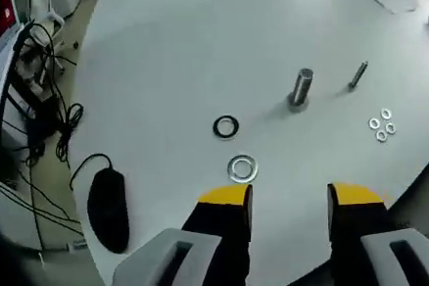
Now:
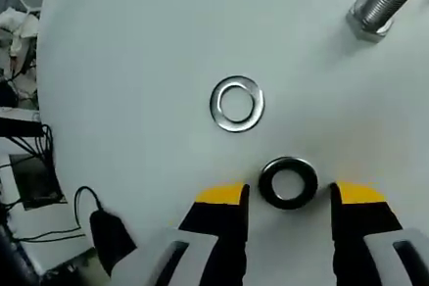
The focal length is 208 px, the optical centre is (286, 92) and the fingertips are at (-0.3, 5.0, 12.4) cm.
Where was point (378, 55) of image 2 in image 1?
[299, 118]
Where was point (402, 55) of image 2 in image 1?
[313, 120]
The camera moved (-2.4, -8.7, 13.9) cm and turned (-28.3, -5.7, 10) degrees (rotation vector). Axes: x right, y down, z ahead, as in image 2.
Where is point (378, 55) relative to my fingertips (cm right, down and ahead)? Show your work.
Match in image 1: (299, 118)
Lens distortion: too large to triangulate
Depth by eye: about 13.3 cm
Right of the camera: about 6.4 cm
Down from the camera: about -2.6 cm
Offset = (right, down, depth) - fingertips = (6.4, -2.6, 13.3) - (-0.3, 5.0, 12.4) = (6.7, -7.6, 0.9) cm
Between the fingers? no
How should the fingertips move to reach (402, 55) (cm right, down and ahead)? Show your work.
Match in image 1: (313, 120)
Lens distortion: too large to triangulate
Depth by eye: about 13.3 cm
Right of the camera: about 8.4 cm
Down from the camera: about -2.7 cm
Offset = (right, down, depth) - fingertips = (8.4, -2.7, 13.3) - (-0.3, 5.0, 12.4) = (8.7, -7.7, 0.9) cm
Between the fingers? no
